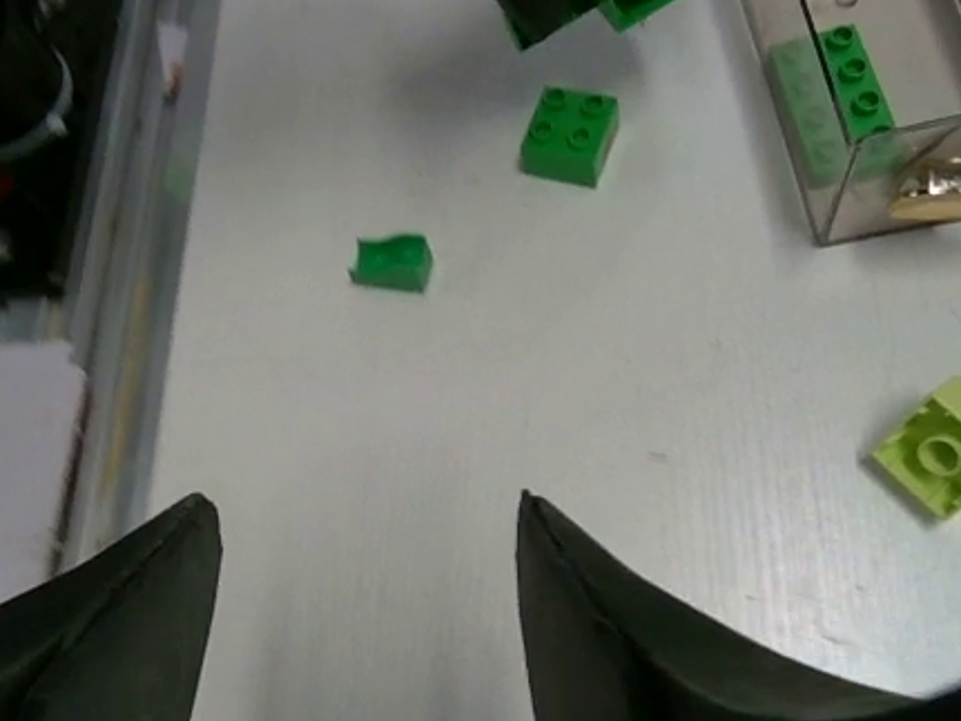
the small green lego at (569,137) breadth: 33 millimeters.
the small green lego at (569,137) z distance from camera: 346 millimeters.
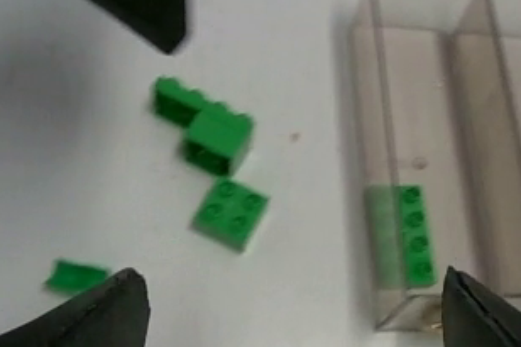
the small green brick at (229,215) breadth: 32 millimeters.
the square green brick at (217,136) z distance from camera: 380 millimeters.
